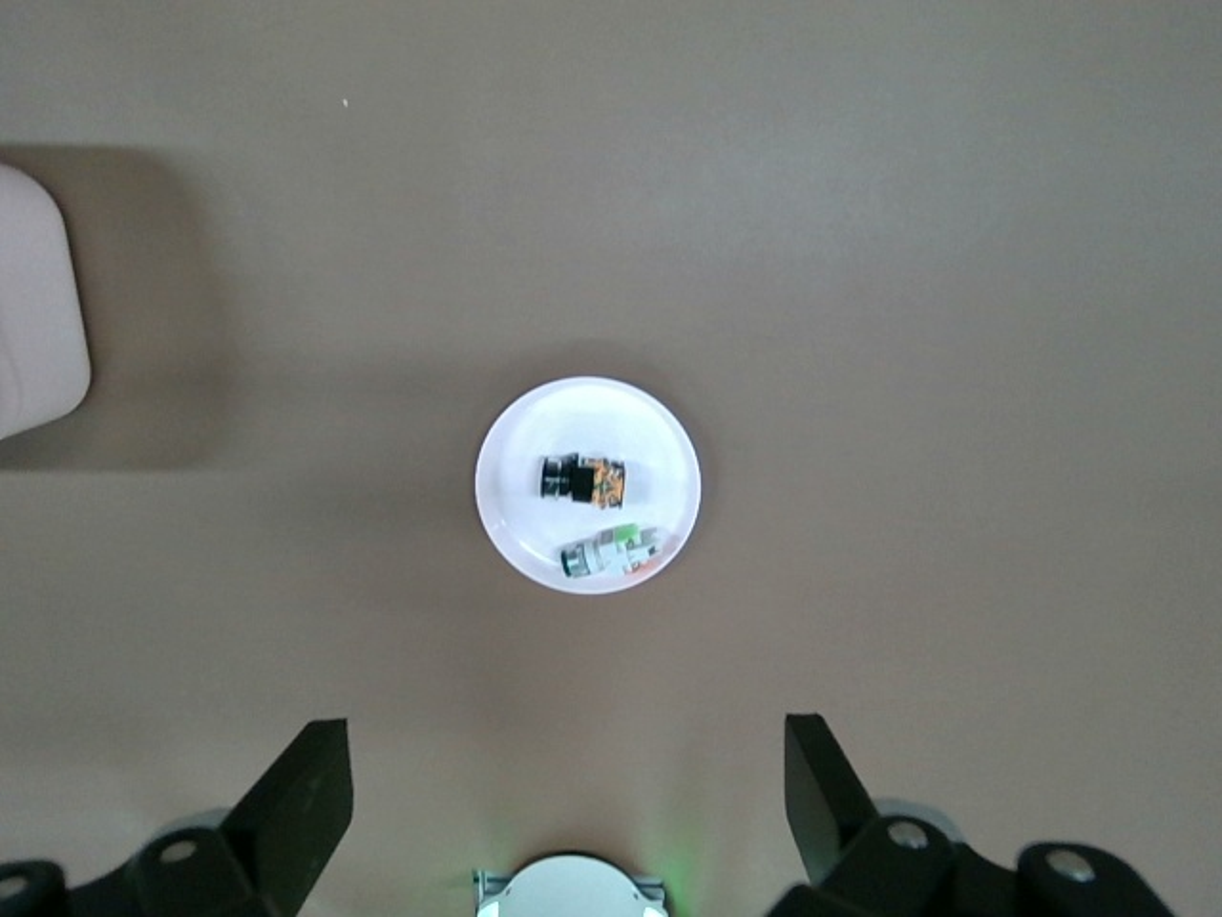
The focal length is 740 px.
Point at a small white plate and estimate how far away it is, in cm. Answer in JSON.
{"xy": [600, 419], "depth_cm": 60.1}
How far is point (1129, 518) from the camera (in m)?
0.613
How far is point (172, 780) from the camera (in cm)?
71.0
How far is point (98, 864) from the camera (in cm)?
73.8
